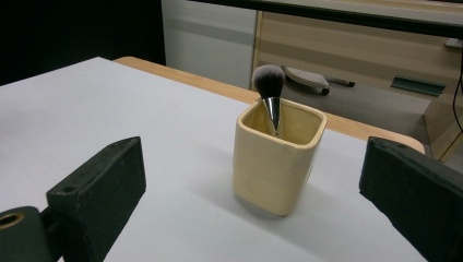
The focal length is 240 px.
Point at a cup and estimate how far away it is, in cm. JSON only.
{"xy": [279, 158], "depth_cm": 22.0}
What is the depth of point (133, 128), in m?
0.402
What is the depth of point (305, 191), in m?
0.306
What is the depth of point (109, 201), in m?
0.066
